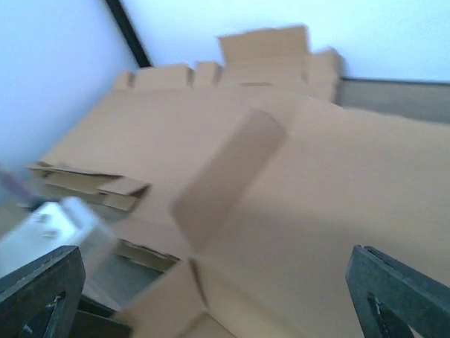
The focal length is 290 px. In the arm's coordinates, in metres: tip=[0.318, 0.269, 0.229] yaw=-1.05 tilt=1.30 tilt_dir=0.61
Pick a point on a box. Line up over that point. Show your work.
Box: pixel (309, 183)
Spot straight below the gripper: below the image
Gap right in the image ≈ 0.054 m
Gap up in the image ≈ 0.156 m
Image right, in the arm's axes = (cos(yaw), sin(yaw)) = (cos(-1.05), sin(-1.05)) = (0.498, -0.867)
Image up, in the arm's axes = (-sin(yaw), cos(yaw)) = (0.867, 0.498)
Move = gap right · image right + gap up · image up = 0.054 · (0.498, -0.867) + 0.156 · (0.867, 0.498) = (0.162, 0.031) m
Target = tip + move = (0.318, 0.269) + (0.162, 0.031) = (0.480, 0.300) m
Length of the move = √(0.162² + 0.031²) = 0.165 m
Lined up already (within 0.02 m)? 0.165 ≥ 0.02, so no
